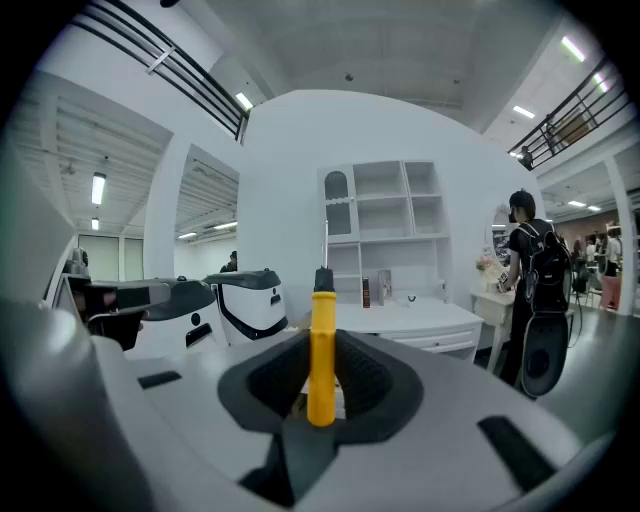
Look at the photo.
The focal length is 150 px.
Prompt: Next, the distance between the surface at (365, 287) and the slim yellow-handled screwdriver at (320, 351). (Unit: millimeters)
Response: 1063

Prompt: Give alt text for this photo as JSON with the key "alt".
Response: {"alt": "Fisheye view of a gripper holding a yellow-handled screwdriver in a white room, with a desk and shelves behind and a person in black on the right"}

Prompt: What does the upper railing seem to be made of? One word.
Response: Metal

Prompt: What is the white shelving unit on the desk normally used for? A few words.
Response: Storing or displaying items

